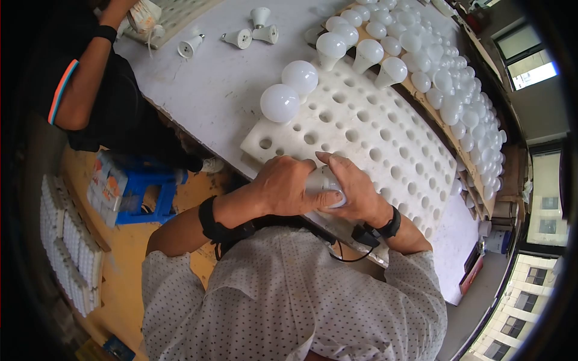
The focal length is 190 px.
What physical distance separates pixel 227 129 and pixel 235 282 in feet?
1.091

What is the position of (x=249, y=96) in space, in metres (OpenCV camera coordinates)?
(-0.110, -0.204, 0.422)

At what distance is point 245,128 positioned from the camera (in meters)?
0.416

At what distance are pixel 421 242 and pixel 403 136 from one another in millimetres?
263

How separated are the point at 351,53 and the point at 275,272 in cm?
53.2

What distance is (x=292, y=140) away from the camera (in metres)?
0.354

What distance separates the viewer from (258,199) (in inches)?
9.49

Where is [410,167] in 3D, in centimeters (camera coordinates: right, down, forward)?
(29.8, -2.6, 40.1)

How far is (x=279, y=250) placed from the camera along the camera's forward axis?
0.314 meters

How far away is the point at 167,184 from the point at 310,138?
86.8 cm

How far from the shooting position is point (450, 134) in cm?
40.8

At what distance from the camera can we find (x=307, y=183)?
26.0cm

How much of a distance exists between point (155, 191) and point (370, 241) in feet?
4.176

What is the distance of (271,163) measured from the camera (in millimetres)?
266

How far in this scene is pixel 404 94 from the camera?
42.4 centimetres

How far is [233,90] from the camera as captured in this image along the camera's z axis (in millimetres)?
417

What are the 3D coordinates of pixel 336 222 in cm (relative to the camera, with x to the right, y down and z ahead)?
(10.3, 10.8, 42.2)

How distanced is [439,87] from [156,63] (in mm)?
869
